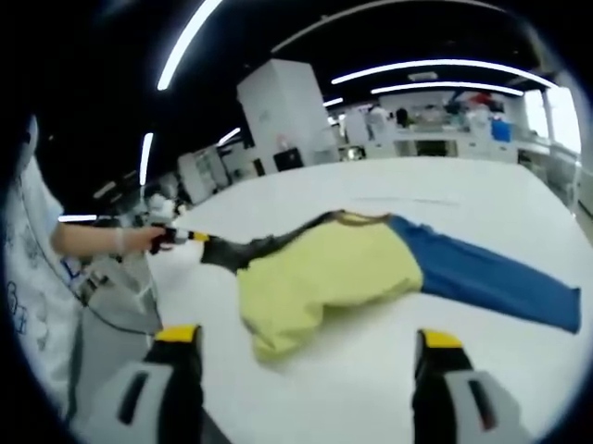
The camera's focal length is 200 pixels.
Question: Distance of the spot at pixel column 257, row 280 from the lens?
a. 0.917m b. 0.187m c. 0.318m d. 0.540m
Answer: c

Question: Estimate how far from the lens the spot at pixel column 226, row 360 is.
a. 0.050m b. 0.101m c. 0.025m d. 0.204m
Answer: d

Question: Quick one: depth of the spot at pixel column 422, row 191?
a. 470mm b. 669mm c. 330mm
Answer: a

